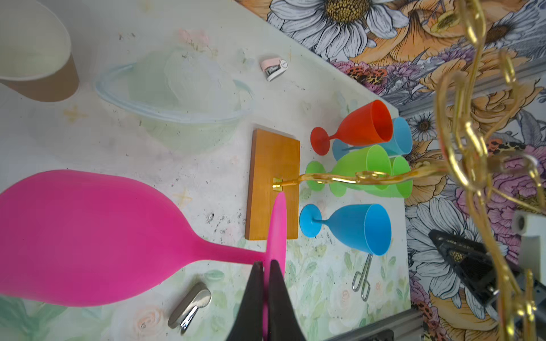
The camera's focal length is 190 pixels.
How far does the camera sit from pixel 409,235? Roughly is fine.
0.77 m

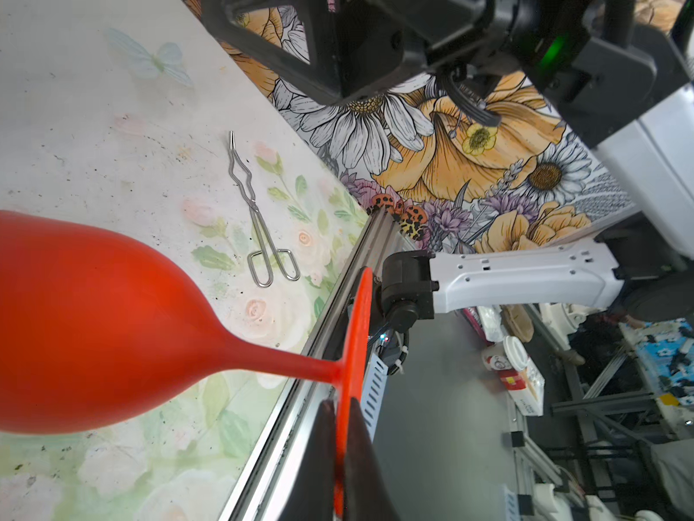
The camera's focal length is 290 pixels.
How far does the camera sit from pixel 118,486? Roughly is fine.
0.23 m

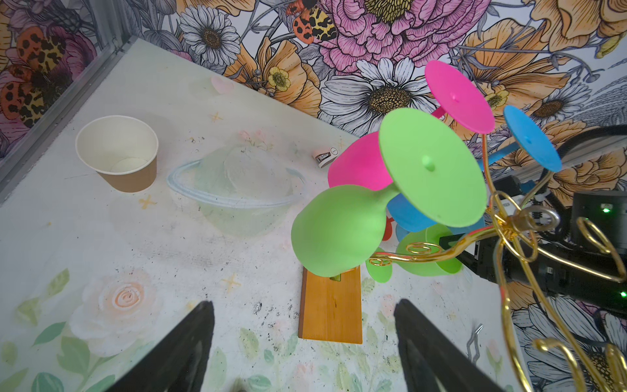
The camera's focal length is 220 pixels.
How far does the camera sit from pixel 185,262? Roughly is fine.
0.35 m

